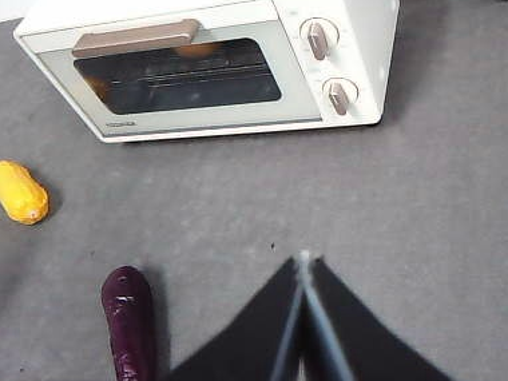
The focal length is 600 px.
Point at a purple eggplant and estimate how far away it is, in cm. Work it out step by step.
Position in the image: (127, 296)
Endpoints: (109, 329), (154, 324)
Apparent size = sqrt((154 - 109)^2 + (329 - 324)^2) = 45 px
Physical size: about 4.1 cm
Depth = focal length * physical size / apparent size = 600 * 4.1 / 45 = 54.7 cm
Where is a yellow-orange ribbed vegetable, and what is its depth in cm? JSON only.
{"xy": [23, 197], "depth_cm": 71.1}
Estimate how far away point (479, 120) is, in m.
0.631
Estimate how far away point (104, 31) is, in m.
0.595
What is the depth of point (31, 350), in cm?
61.0
